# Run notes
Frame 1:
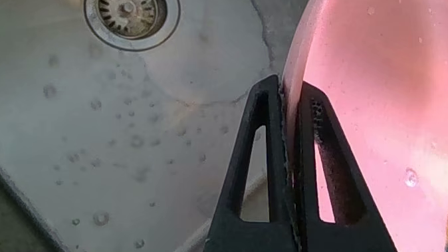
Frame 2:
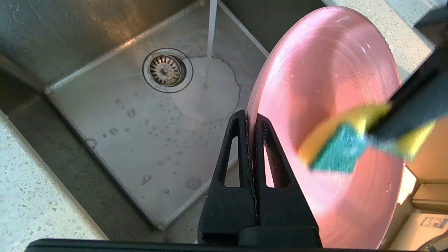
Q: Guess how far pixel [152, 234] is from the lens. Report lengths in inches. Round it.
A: 16 in
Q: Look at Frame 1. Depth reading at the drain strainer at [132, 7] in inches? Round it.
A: 22 in
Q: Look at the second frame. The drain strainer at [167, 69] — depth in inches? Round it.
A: 22 in
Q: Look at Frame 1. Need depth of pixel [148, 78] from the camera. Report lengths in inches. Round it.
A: 21 in
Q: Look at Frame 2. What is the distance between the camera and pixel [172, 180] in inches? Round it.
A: 19 in
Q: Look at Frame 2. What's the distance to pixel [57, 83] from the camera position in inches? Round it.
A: 19 in
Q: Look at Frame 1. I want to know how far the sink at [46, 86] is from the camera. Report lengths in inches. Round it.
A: 20 in
